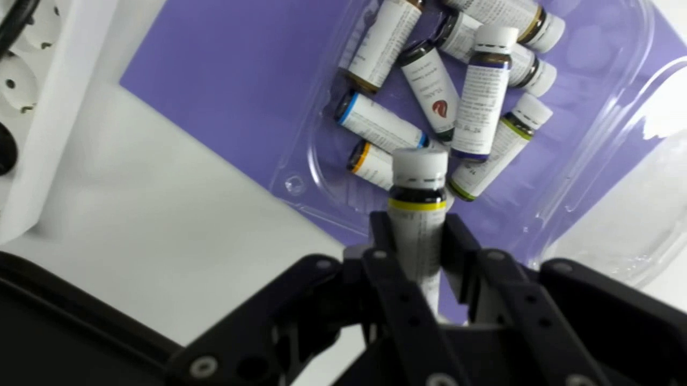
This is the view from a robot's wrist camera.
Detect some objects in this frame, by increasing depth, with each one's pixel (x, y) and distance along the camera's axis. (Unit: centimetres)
- purple sheet: [255, 83], 26.7 cm
- clear plastic container: [601, 86], 27.4 cm
- clear plastic container: [623, 217], 31.3 cm

